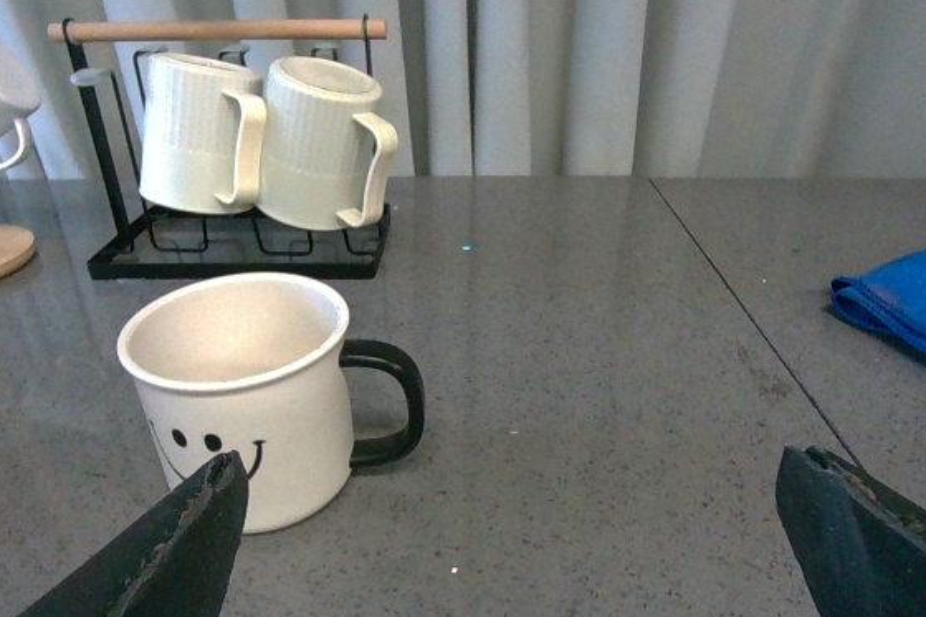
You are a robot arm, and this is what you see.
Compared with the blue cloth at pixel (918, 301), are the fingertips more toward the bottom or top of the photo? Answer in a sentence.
The fingertips are nearer the bottom of the photo than the blue cloth at pixel (918, 301).

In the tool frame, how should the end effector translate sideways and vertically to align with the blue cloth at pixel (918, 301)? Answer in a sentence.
Go 28.4 cm to the right and 12.2 cm down.

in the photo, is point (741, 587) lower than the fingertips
Yes.

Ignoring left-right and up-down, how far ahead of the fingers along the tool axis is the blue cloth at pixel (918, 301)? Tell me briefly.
Close to 27.5 cm.

